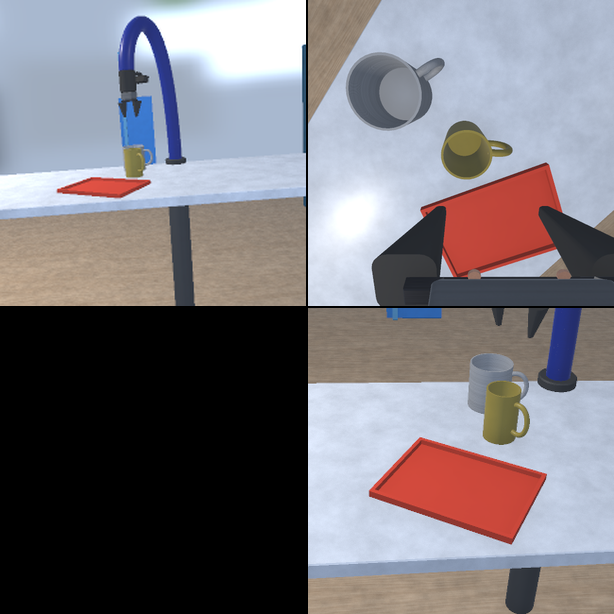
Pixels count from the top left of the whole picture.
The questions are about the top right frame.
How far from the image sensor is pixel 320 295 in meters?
0.44

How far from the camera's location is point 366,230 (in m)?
0.40

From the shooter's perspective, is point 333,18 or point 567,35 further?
point 333,18

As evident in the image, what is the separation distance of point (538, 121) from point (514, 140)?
0.05 m

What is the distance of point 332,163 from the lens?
0.36 meters

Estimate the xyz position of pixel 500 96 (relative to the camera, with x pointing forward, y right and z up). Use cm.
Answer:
(33.0, 6.6, 9.4)

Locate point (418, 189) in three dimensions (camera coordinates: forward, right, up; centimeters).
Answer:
(37.3, -8.0, -7.0)

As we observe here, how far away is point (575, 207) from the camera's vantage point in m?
0.39

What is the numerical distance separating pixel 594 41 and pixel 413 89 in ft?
0.97

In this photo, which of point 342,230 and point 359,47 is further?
point 342,230

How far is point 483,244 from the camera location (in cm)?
40.4

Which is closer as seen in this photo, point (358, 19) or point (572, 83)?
point (572, 83)

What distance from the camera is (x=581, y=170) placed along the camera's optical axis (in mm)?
366

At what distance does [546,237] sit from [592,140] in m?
0.21

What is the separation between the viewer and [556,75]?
1.055ft

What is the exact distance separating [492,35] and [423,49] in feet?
0.36

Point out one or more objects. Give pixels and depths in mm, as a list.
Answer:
- tray (497, 222): 390 mm
- mug (470, 151): 350 mm

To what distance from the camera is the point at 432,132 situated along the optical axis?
1.130 feet
